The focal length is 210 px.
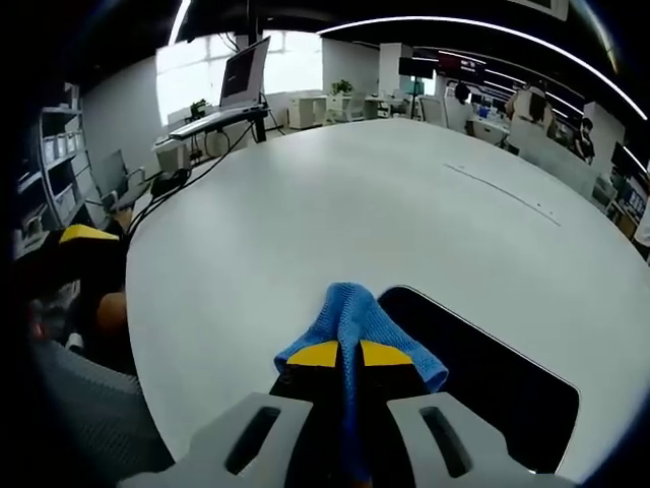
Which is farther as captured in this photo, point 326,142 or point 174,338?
point 326,142

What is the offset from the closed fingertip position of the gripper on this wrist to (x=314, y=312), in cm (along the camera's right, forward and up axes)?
(-2.8, 2.5, 0.7)

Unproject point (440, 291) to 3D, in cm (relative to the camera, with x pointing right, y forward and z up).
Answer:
(8.7, 16.2, -3.7)

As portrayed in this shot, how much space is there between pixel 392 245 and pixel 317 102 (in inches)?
181.63

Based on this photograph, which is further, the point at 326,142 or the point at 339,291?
the point at 326,142

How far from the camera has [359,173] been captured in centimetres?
34.3

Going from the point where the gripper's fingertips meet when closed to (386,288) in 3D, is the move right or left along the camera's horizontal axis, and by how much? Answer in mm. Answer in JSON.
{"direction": "right", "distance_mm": 29}

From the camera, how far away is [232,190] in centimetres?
31.4

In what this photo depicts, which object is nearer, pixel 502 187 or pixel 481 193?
pixel 481 193

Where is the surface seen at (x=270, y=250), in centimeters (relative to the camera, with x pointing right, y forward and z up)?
(-6.5, 20.4, -0.4)

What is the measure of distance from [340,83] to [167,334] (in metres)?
4.81

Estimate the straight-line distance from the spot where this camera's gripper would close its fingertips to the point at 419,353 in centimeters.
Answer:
4.3

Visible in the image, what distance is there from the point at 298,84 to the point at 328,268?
5.40 m

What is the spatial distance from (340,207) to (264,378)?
0.20 meters

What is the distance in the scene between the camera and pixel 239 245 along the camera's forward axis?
21.1 centimetres

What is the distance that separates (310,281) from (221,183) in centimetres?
29.1

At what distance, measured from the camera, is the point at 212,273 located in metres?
0.18

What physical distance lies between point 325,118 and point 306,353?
13.439 ft

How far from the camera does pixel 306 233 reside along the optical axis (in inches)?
8.75

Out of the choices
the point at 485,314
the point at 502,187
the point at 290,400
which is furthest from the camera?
the point at 502,187

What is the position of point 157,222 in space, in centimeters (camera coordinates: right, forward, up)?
(-29.6, 26.1, 4.1)

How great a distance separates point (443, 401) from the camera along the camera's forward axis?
0.05 m

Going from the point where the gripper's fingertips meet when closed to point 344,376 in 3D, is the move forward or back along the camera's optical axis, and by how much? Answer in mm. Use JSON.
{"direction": "back", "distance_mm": 40}

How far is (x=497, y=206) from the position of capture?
10.79 inches

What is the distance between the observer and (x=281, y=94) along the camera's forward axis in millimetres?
3820

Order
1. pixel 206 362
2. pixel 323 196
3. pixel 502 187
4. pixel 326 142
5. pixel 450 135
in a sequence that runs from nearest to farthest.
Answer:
pixel 206 362, pixel 323 196, pixel 502 187, pixel 326 142, pixel 450 135

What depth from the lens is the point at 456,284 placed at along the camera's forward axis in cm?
16.6
